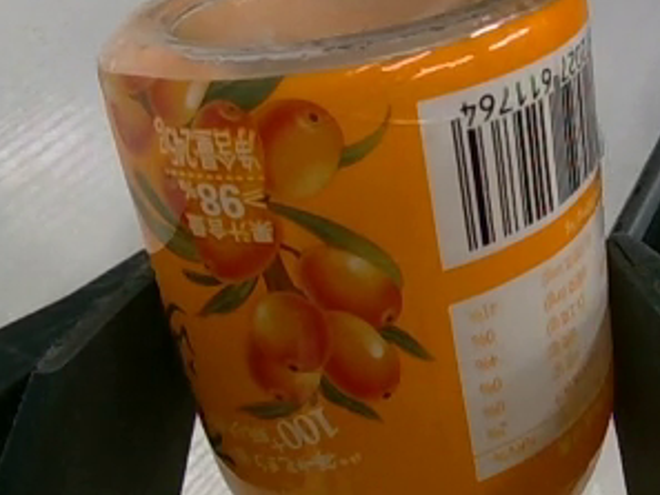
Question: Compared with the point at 494,74, is the point at 43,218 closer to the camera? Answer yes or no.
Answer: No.

Question: Determine the distance from the point at 472,311 to the point at 634,440. [millimeters]
Answer: 42

Question: What's the distance from my viewpoint to the point at 634,440, in millimeters?
Answer: 121

Question: how far is the point at 494,74 from the point at 556,351 in real life
[millimeters]
Answer: 37

Question: Work out how far the point at 556,351 is from the camera's viewpoint. [millimeters]
Answer: 104

Question: what depth is the point at 210,138 at
[millimeters]
Answer: 91

Question: distance camera the point at 1,240
[millimeters]
Answer: 289

